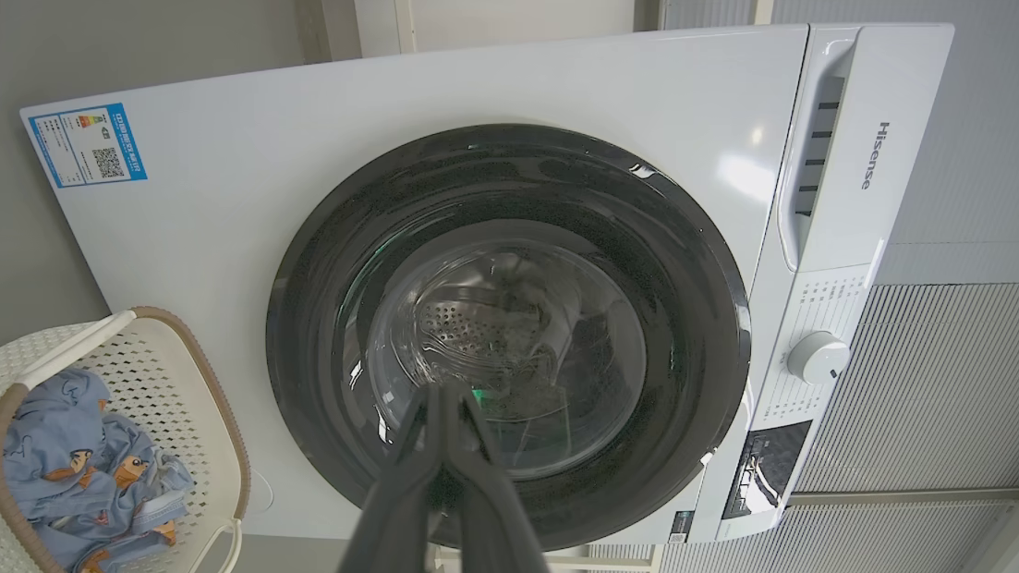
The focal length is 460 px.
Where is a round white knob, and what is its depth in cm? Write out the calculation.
Pixel: (818, 357)
Edges: (802, 380), (834, 336)
Size in pixels = sqrt((834 - 802)**2 + (380 - 336)**2) = 54 px
Real size ~ 5.1 cm
Depth = focal length * real size / size in pixels = 460 * 5.1 / 54 = 43.4 cm
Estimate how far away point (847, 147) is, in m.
0.352
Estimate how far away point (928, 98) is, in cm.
33.3
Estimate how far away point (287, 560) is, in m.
0.907
